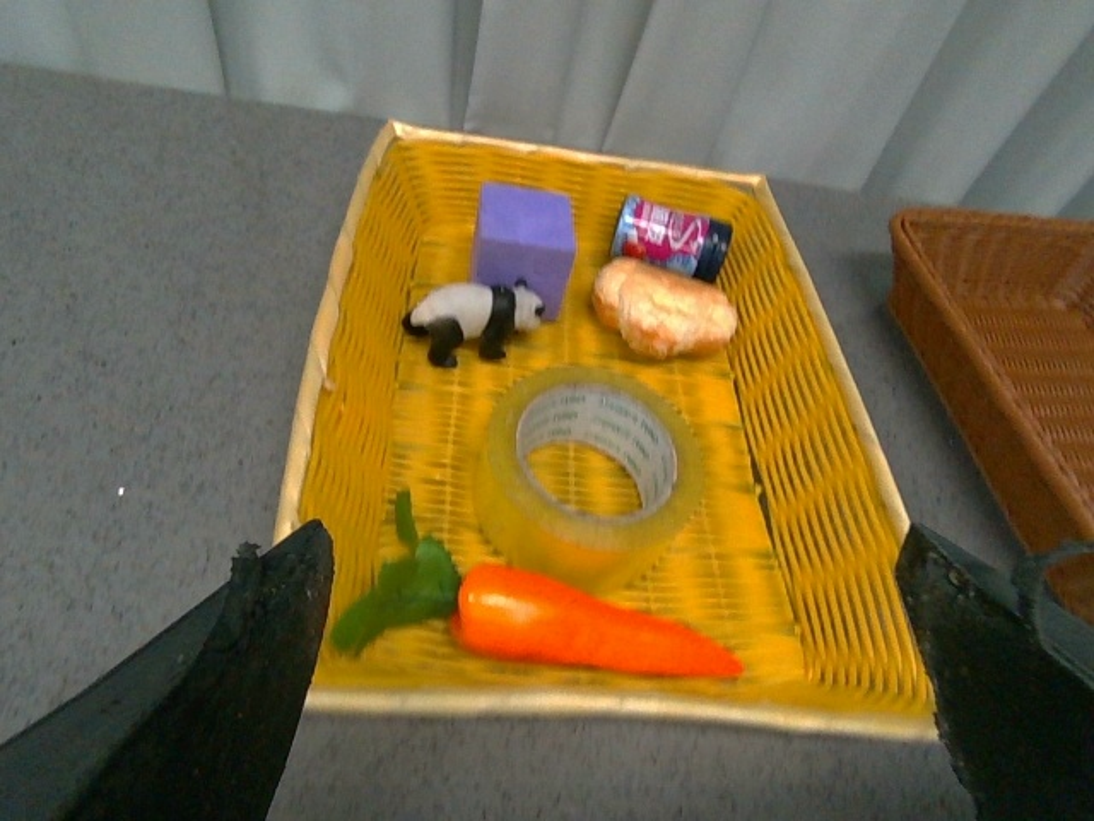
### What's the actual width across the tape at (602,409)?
10.4 centimeters

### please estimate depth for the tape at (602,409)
37.2 centimeters

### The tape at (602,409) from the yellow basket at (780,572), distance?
13.3 centimeters

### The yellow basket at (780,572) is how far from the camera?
37.4 centimeters

